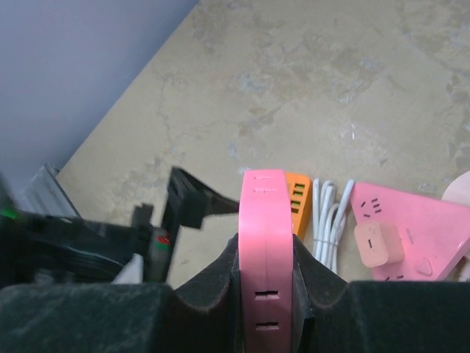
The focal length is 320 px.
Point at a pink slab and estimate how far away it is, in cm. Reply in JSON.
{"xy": [264, 199], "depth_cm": 10.6}
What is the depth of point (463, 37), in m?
0.41
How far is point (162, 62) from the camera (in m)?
0.60
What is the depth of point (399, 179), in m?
0.39
